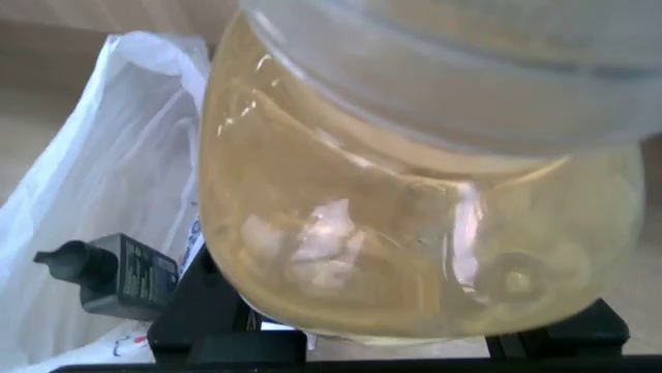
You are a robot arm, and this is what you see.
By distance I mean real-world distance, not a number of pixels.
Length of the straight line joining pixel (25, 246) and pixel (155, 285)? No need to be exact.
11 cm
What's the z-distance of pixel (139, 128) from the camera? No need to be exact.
39 cm
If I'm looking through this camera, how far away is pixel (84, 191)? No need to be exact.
34 cm
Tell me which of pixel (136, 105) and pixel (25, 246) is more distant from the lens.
pixel (136, 105)
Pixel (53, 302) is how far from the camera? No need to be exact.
33 cm
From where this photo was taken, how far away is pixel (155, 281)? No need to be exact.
34 cm
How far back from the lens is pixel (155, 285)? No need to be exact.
34 cm
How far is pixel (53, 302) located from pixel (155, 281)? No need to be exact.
10 cm
